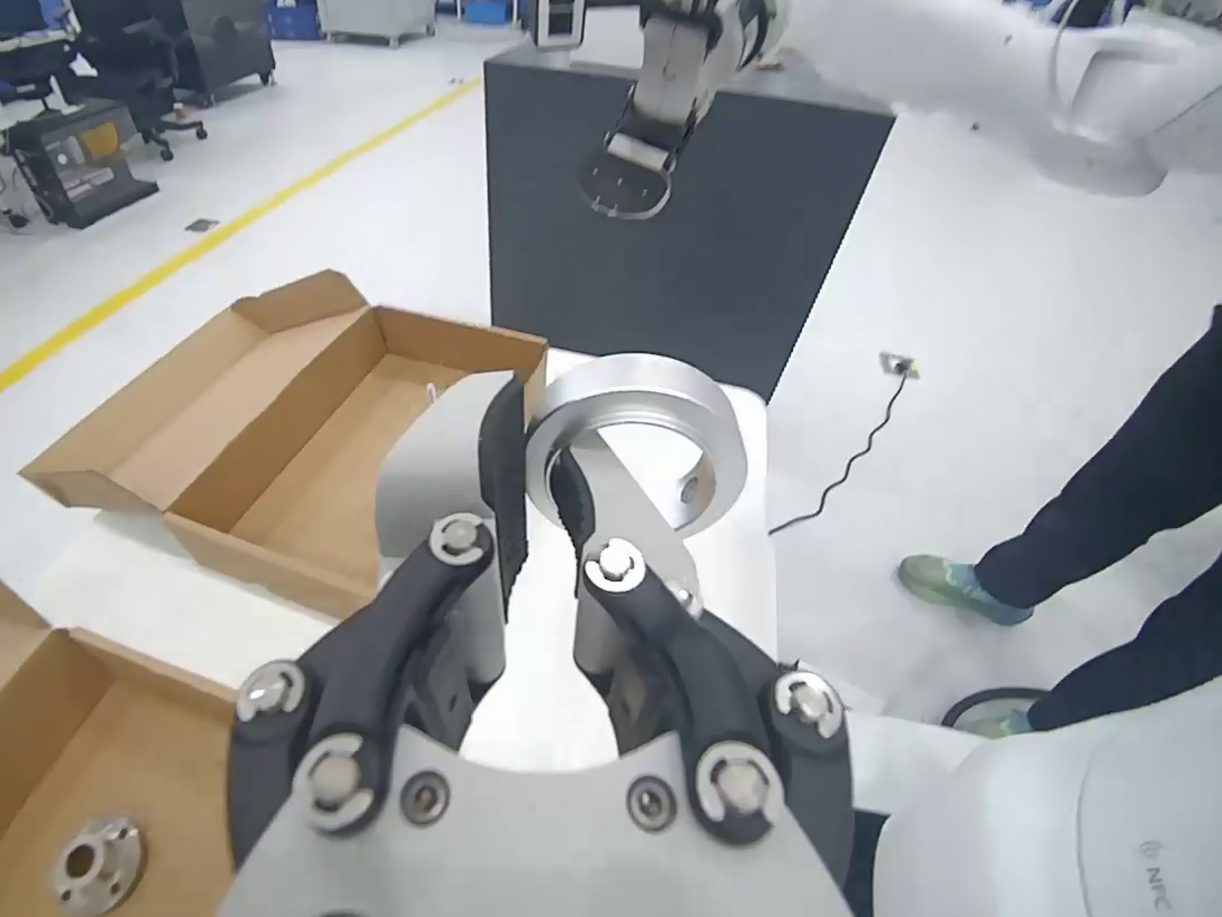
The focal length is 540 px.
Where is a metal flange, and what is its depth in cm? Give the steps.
Position in the image: (97, 865)
Edge pixels: (60, 908), (139, 828)
Size in pixels = sqrt((139 - 60)**2 + (908 - 828)**2) = 112 px
Real size ~ 5.8 cm
Distance from the camera = focal length * real size / size in pixels = 540 * 5.8 / 112 = 28.0 cm
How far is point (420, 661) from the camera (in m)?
0.077
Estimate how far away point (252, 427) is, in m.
0.478
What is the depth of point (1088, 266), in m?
2.501
